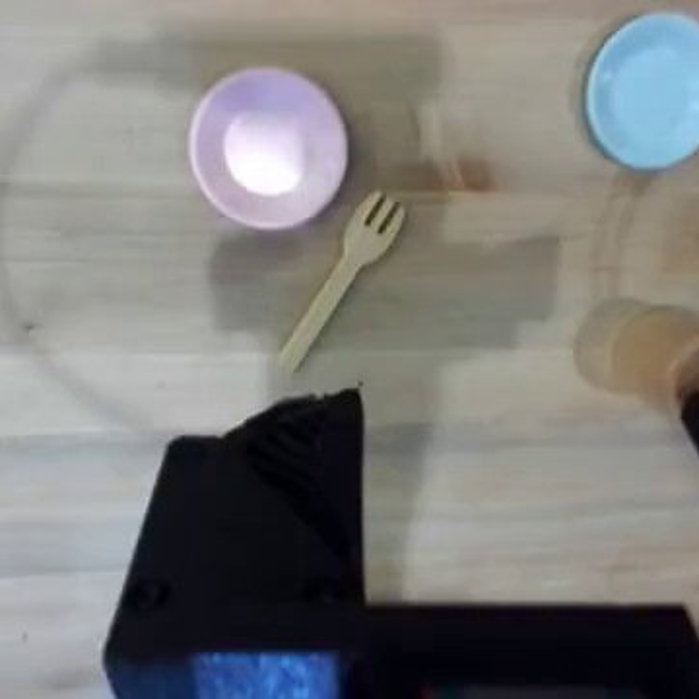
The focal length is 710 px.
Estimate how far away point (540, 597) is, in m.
0.48
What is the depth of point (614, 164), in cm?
39.8
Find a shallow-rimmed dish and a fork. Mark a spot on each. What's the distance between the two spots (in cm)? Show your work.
Shallow-rimmed dish: at (266, 148), depth ≈ 36.3 cm
Fork: at (338, 294), depth ≈ 39.5 cm
Offset across the image ≈ 8.0 cm
Depth offset = 39.5 - 36.3 = 3.2 cm
Distance = sqrt(offset across the image^2 + depth offset^2) = sqrt(8.0^2 + 3.2^2) = 8.6 cm
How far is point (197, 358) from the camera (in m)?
0.40
